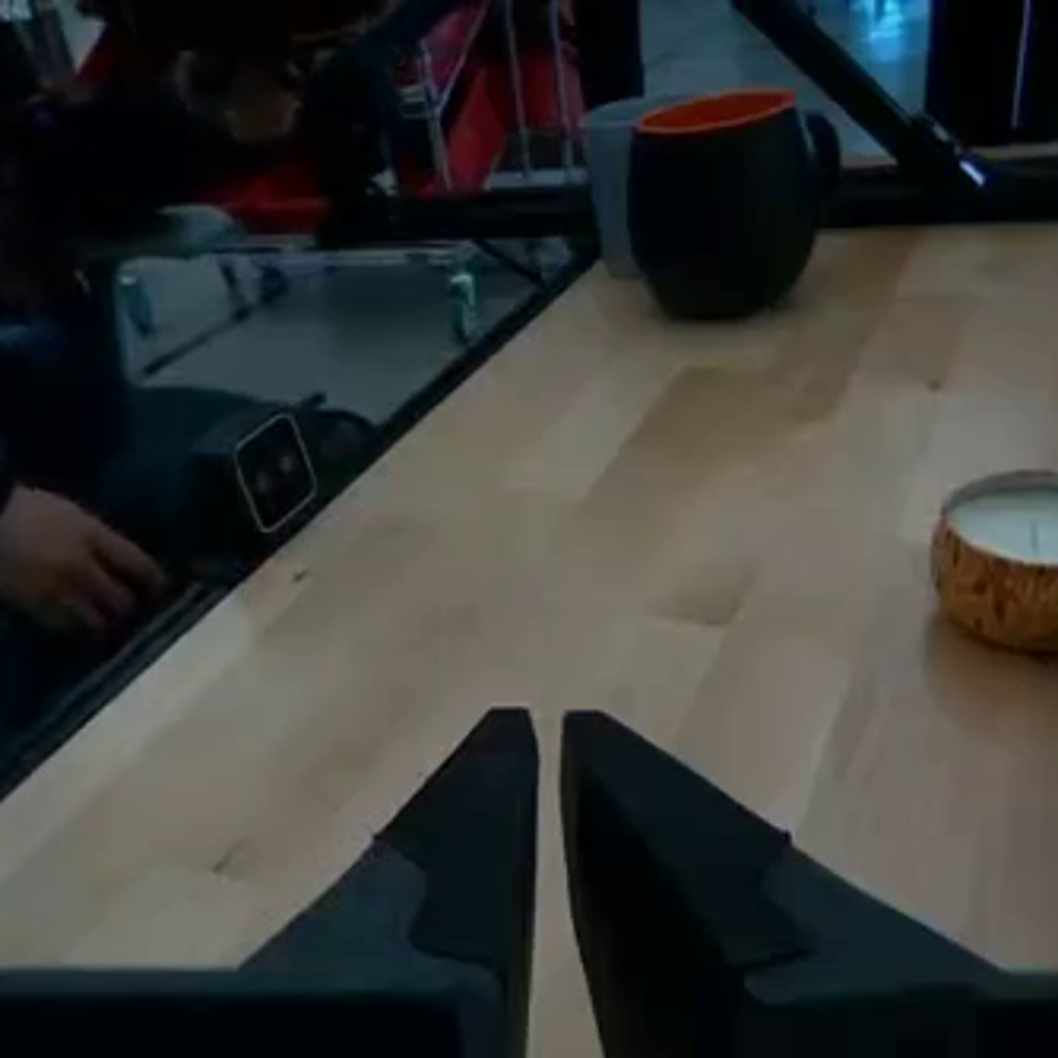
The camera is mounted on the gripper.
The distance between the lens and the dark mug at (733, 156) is 56.0 centimetres.
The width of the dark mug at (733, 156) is 11.4 centimetres.
